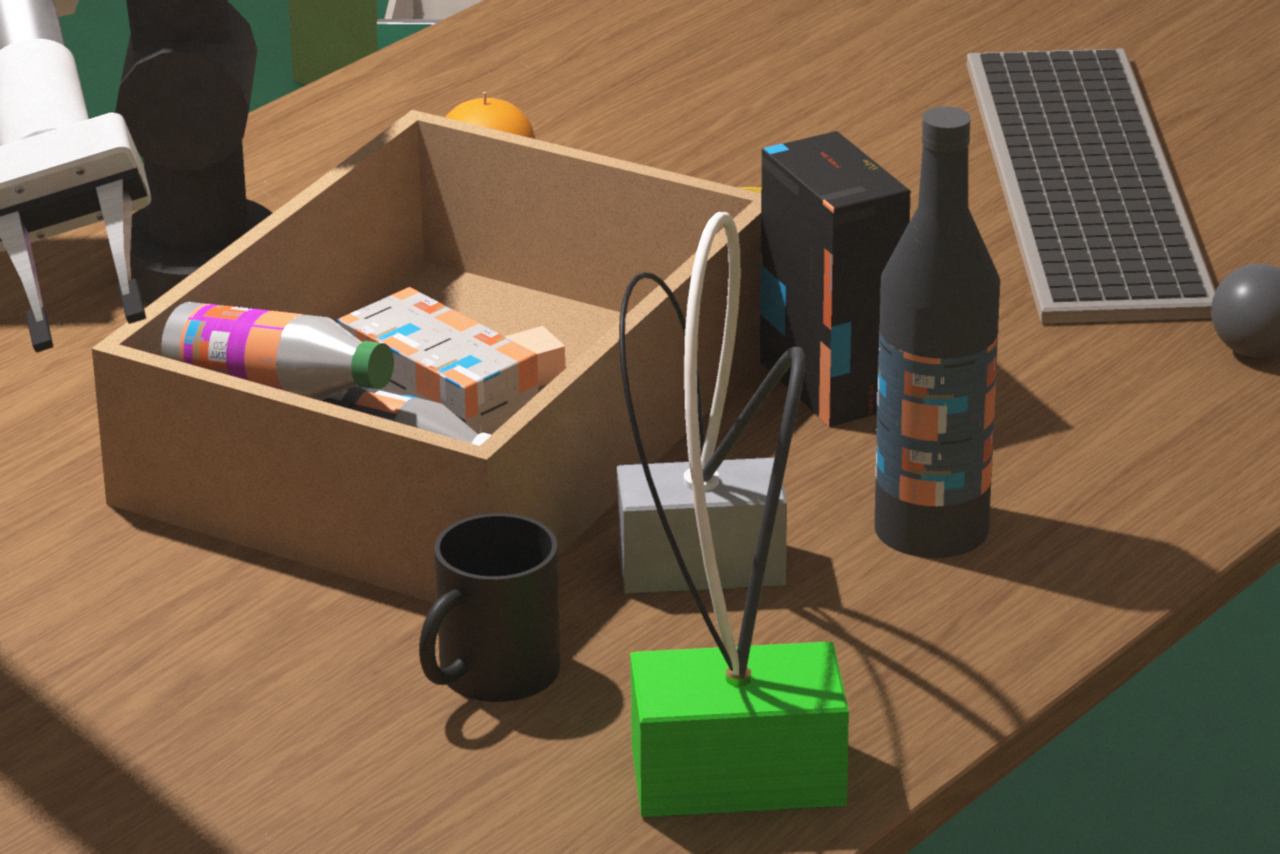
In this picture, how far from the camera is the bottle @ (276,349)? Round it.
2.5m
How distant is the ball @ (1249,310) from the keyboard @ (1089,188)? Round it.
0.3m
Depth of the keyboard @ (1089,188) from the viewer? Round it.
2.9m
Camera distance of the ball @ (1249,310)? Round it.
2.7m
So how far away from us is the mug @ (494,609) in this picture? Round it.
2.3m
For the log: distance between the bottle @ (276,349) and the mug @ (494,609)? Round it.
0.3m
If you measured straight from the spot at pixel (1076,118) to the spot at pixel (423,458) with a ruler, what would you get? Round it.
0.8m
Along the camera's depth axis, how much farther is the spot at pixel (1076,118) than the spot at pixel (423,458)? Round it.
0.6m
